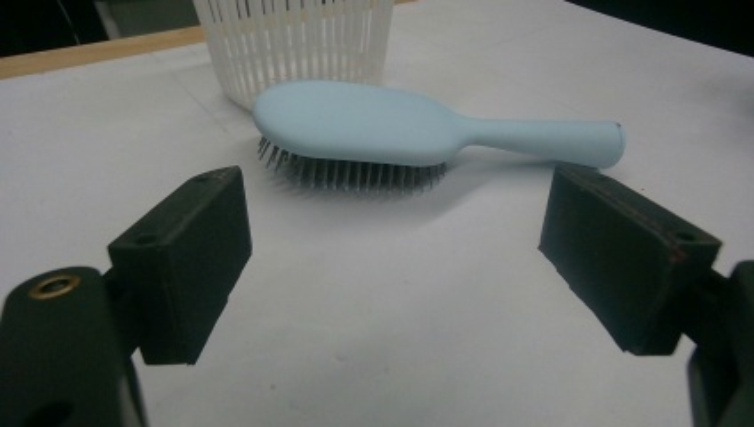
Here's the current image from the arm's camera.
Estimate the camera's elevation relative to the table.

about 5.8 in

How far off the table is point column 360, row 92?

about 1.7 in

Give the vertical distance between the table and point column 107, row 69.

about 0.0 in

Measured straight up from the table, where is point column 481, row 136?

about 1.1 in

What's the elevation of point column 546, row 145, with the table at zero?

about 0.9 in

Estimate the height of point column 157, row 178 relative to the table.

about 0.0 in

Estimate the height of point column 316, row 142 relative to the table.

about 1.5 in

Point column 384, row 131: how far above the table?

about 1.5 in

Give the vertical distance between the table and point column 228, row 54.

about 1.6 in

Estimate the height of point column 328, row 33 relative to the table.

about 2.3 in

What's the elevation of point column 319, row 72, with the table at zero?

about 1.4 in

